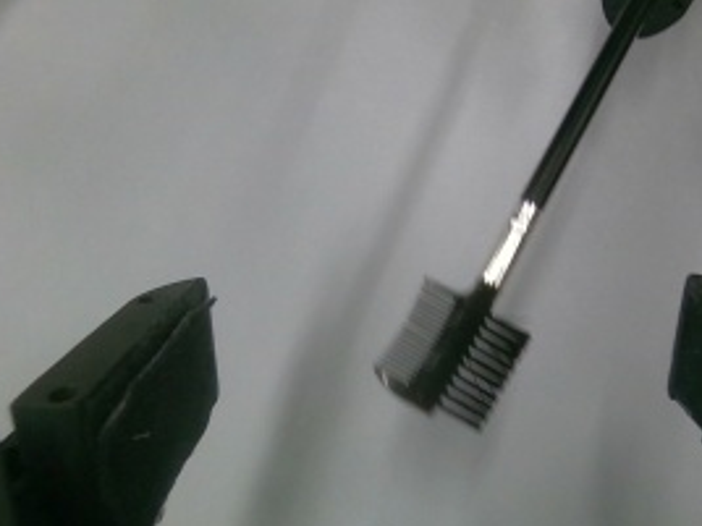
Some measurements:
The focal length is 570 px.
estimated depth of the spot at pixel (357, 273): 166 mm
the spot at pixel (203, 443) camera depth: 152 mm
point-to-point distance the spot at pixel (69, 35)–the spot at pixel (289, 213): 93 mm
